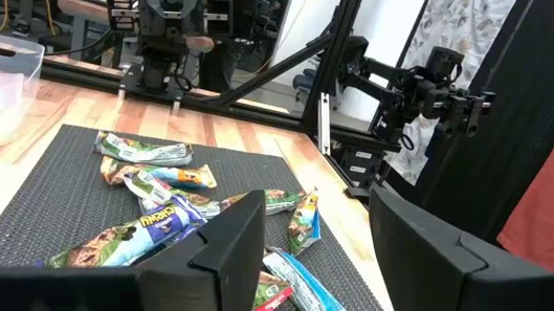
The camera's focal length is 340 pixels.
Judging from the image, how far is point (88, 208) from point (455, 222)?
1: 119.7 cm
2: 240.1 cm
2: 240.1 cm
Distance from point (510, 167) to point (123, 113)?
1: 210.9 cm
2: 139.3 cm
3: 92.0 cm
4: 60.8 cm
1: 210.9 cm
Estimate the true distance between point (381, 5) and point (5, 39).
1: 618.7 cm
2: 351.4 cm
2: 351.4 cm
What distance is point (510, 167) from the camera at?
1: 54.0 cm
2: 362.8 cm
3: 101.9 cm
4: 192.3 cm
4: 192.3 cm
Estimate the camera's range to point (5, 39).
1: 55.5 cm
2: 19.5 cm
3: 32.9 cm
1: 55.5 cm
